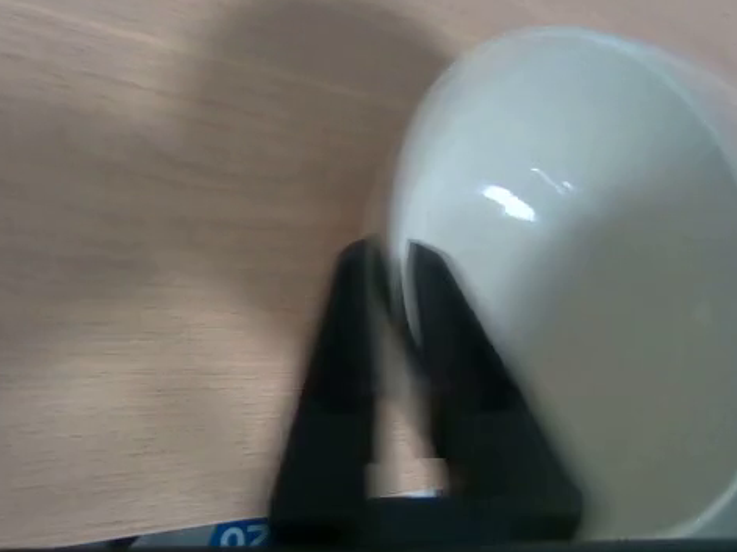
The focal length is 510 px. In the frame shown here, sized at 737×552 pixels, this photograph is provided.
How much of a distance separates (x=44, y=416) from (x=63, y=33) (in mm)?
114

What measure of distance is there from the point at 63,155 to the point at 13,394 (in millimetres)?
70

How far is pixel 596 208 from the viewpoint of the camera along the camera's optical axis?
0.174 m

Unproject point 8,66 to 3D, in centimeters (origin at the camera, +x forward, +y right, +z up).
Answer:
(14.4, -10.4, 6.1)

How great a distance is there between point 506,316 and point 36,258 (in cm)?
14.5

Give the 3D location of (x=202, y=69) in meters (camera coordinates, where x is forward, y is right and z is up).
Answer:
(0.171, -0.056, 0.070)

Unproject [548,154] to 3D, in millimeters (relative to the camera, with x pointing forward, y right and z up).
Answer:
(166, 58, 39)

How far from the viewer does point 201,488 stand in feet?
0.520

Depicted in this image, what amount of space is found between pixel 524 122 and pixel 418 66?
0.072 metres

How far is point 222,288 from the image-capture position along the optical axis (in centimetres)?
16.8

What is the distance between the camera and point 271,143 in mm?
181

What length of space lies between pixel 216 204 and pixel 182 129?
0.027m

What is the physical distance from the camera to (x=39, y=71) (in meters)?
0.148

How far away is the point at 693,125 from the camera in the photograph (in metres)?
0.156

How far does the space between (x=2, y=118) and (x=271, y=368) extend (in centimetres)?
10.9

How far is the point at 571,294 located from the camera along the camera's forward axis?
17.5 cm

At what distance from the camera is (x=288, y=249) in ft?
0.593

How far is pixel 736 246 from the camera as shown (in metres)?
0.160
